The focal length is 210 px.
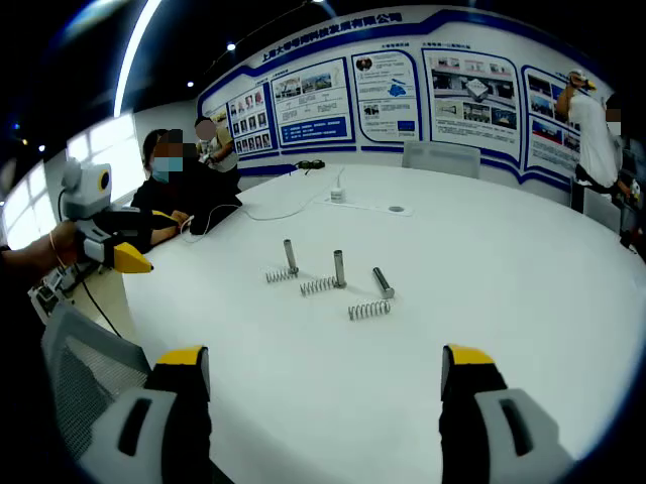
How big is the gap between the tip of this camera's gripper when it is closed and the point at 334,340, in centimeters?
11.2

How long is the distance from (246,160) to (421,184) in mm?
3395

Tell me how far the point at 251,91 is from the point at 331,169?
2.716 metres

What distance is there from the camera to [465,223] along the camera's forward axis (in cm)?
43.3

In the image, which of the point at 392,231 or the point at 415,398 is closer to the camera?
the point at 415,398

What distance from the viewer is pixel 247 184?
3648mm

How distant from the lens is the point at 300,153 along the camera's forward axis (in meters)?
2.679

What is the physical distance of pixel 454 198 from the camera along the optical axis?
0.581 meters

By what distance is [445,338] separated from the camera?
0.204 metres

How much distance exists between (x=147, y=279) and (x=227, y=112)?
3.833 m

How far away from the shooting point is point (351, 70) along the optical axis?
1.673 meters

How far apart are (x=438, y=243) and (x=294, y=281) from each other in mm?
278

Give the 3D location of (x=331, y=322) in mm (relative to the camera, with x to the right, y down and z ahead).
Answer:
(6, 90, 252)

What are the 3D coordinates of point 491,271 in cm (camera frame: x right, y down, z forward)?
(27.9, 3.8, 28.0)

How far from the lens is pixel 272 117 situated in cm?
255.8

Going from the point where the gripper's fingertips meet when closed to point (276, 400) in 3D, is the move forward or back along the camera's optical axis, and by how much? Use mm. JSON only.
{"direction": "forward", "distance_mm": 41}

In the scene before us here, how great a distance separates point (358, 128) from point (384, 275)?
7.380ft

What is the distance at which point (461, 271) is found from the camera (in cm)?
29.5

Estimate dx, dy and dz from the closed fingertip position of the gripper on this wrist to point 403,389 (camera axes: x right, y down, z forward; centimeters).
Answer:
(7.0, 7.5, 3.8)

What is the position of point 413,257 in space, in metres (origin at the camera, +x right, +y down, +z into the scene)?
(0.150, 0.015, 0.346)

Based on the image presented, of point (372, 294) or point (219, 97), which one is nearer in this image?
point (372, 294)

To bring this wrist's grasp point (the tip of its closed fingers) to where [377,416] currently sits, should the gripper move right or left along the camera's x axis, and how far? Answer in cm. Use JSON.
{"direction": "right", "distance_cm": 4.2}

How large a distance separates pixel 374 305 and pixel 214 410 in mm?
230

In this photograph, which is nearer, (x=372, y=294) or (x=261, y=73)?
(x=372, y=294)

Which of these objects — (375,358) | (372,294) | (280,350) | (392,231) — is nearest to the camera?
(375,358)

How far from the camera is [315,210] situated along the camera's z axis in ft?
1.889

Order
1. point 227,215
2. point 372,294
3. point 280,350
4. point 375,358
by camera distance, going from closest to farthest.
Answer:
point 375,358 → point 280,350 → point 372,294 → point 227,215
